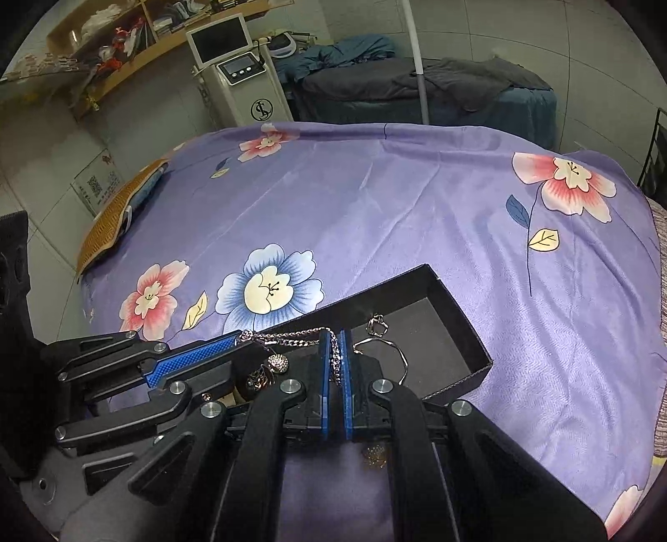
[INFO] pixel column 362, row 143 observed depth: 0.407 m
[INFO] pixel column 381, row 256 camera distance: 0.260 m
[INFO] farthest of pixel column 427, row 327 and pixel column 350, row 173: pixel column 350, row 173
